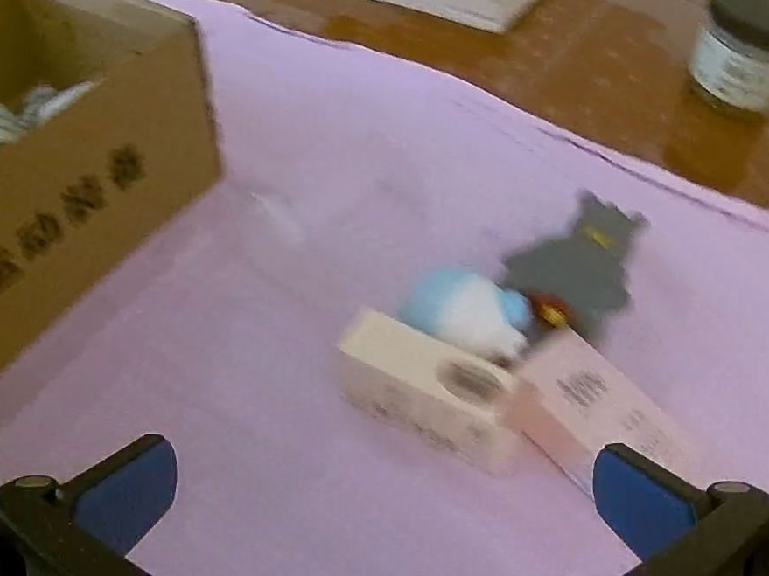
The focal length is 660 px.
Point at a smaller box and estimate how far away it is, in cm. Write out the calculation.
Position in the image: (401, 375)
Endpoints: (338, 345), (504, 425)
Span in pixels = √((504 − 338)² + (425 − 345)²) = 184 px
Actual span ≈ 7.0 cm
Distance from the camera = focal length × actual span / span in pixels = 660 × 7.0 / 184 = 25.1 cm
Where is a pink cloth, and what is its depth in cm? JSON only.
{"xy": [373, 170], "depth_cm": 37.6}
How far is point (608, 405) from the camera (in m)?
0.249
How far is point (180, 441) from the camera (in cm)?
27.2
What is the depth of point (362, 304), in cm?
31.7
